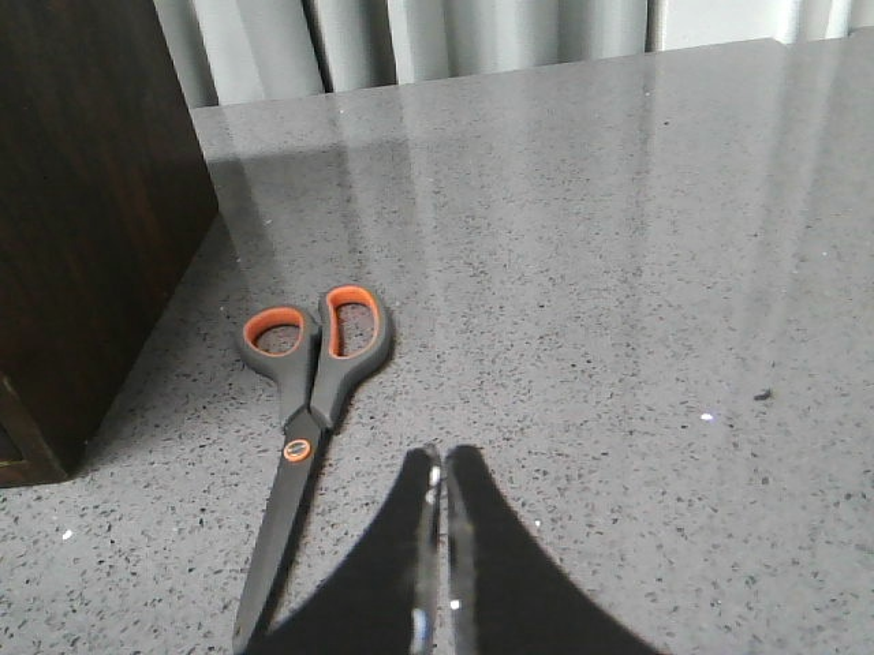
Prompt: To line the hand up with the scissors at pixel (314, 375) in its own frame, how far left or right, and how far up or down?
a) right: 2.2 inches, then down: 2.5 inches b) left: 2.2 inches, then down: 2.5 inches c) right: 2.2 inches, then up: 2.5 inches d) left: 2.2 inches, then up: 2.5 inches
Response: b

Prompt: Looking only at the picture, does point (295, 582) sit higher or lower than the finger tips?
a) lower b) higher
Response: a

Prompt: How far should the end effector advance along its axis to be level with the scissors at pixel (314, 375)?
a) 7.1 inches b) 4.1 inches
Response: a

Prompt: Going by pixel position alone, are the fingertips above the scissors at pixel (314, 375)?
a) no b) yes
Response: a

